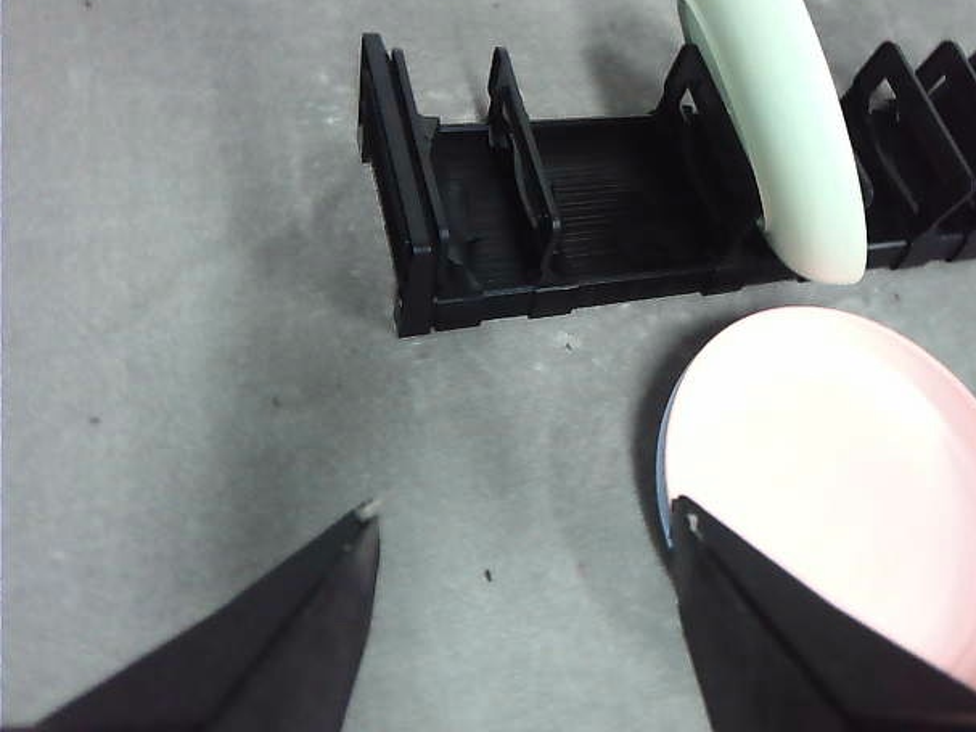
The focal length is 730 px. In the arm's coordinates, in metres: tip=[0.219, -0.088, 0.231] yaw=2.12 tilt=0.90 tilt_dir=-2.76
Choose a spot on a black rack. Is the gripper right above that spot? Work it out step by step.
Black rack: pixel (516, 216)
Spot straight below the gripper: (426, 671)
Offset right in the image ~ 0.032 m
Offset up in the image ~ 0.221 m
Image right, in the arm's axes = (cos(yaw), sin(yaw)) = (cos(2.12), sin(2.12)) = (-0.522, 0.853)
Image up, in the arm's axes = (-sin(yaw), cos(yaw)) = (-0.853, -0.522)
Move = offset right * image right + offset up * image up = 0.032 * (-0.522, 0.853) + 0.221 * (-0.853, -0.522) = (-0.205, -0.088) m
New position = tip + move = (0.219, -0.088) + (-0.205, -0.088) = (0.014, -0.176) m
Distance to move = sqrt((-0.205)**2 + (-0.088)**2) = 0.223 m
Lined up (within 0.02 m)? 0.223 >= 0.02, so no
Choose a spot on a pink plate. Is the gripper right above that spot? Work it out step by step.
Pink plate: pixel (820, 433)
Spot straight below the gripper: (426, 671)
Offset right in the image ~ 0.199 m
Offset up in the image ~ 0.118 m
Image right, in the arm's axes = (cos(yaw), sin(yaw)) = (cos(2.12), sin(2.12)) = (-0.522, 0.853)
Image up, in the arm's axes = (-sin(yaw), cos(yaw)) = (-0.853, -0.522)
Move = offset right * image right + offset up * image up = 0.199 * (-0.522, 0.853) + 0.118 * (-0.853, -0.522) = (-0.205, 0.108) m
New position = tip + move = (0.219, -0.088) + (-0.205, 0.108) = (0.014, 0.020) m
Distance to move = sqrt((-0.205)**2 + 0.108**2) = 0.232 m
Lined up (within 0.02 m)? 0.232 >= 0.02, so no
